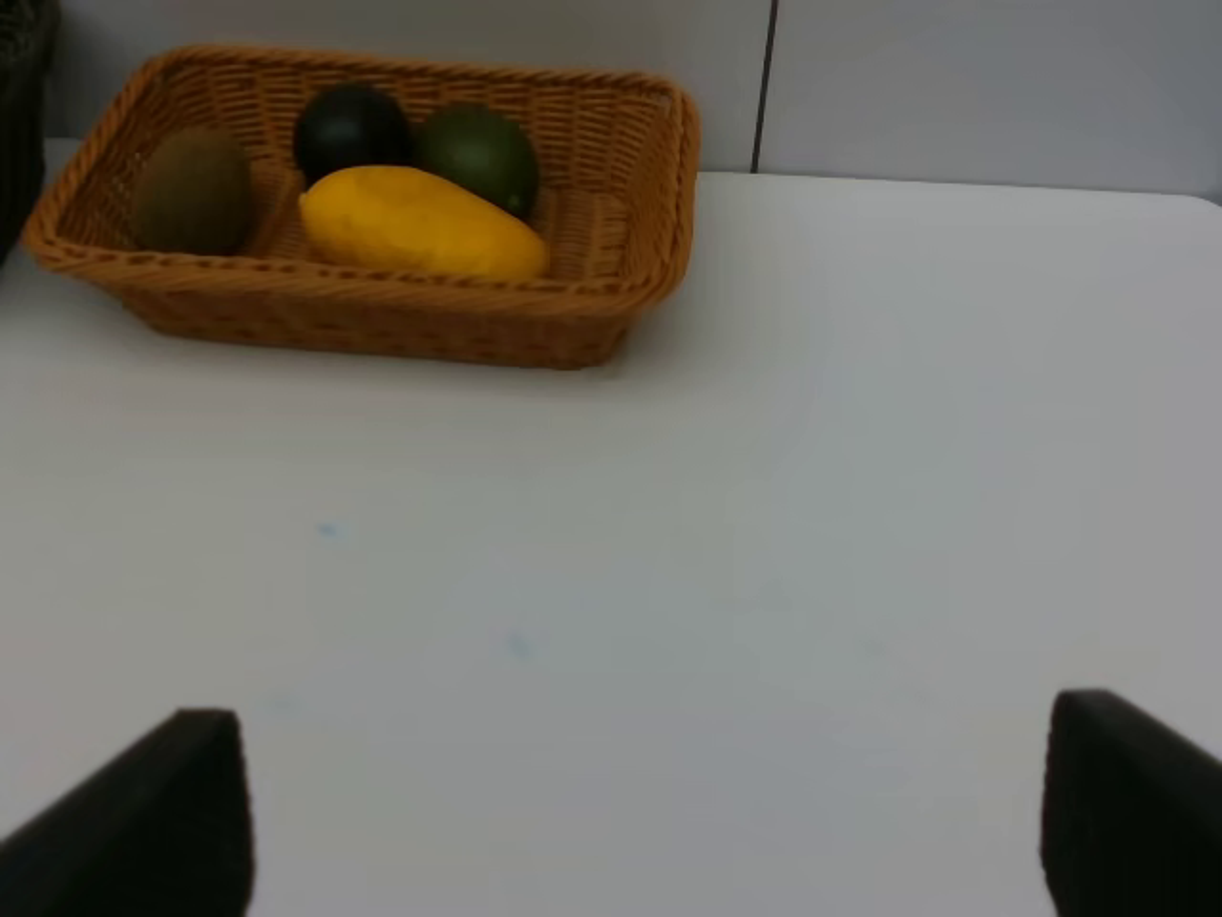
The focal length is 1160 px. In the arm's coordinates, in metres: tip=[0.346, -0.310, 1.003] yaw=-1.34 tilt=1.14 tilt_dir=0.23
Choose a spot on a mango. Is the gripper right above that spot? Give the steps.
Mango: at (419, 224)
Spot straight below the gripper: below the image
Gap right in the image ~ -0.078 m
Gap up in the image ~ 0.386 m
Image right, in the arm's axes = (cos(yaw), sin(yaw)) = (cos(-1.34), sin(-1.34)) = (0.229, -0.973)
Image up, in the arm's axes = (-sin(yaw), cos(yaw)) = (0.973, 0.229)
Move = gap right * image right + gap up * image up = -0.078 * (0.229, -0.973) + 0.386 * (0.973, 0.229) = (0.358, 0.164) m
New position = tip + move = (0.346, -0.310) + (0.358, 0.164) = (0.704, -0.146) m
Distance to move = sqrt(0.358**2 + 0.164**2) = 0.394 m
Lined up (within 0.02 m)? 0.394 >= 0.02, so no
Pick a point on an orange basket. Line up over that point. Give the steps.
Orange basket: at (380, 316)
Spot straight below the gripper: below the image
Gap right in the image ~ -0.095 m
Gap up in the image ~ 0.352 m
Image right, in the arm's axes = (cos(yaw), sin(yaw)) = (cos(-1.34), sin(-1.34)) = (0.229, -0.973)
Image up, in the arm's axes = (-sin(yaw), cos(yaw)) = (0.973, 0.229)
Move = gap right * image right + gap up * image up = -0.095 * (0.229, -0.973) + 0.352 * (0.973, 0.229) = (0.321, 0.173) m
New position = tip + move = (0.346, -0.310) + (0.321, 0.173) = (0.667, -0.137) m
Distance to move = sqrt(0.321**2 + 0.173**2) = 0.365 m
Lined up to begin with (within 0.02 m)? 0.365 >= 0.02, so no
